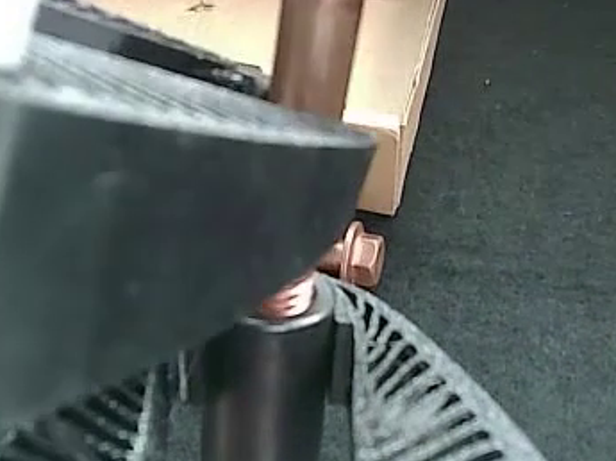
1. Between the sleeve near (x=265, y=444) and pixel (x=481, y=150), which is at greater depth?
Pixel (x=481, y=150)
2. From the camera, how far is pixel (x=515, y=229) (cm)?
26 cm
3. What is the direct line distance between pixel (x=202, y=393) and pixel (x=465, y=113) (cm)?
19 cm
4. which is nearer, pixel (x=465, y=113) or pixel (x=202, y=393)
Pixel (x=202, y=393)
5. I need the actual distance from pixel (x=382, y=75) to the sleeve near (x=265, y=444), not the on-screen one. In cm, please.
19 cm
6. What's the range from the camera to pixel (x=445, y=50) (cm)?
31 cm
7. what depth is pixel (x=579, y=222) at
In cm, please.
26 cm
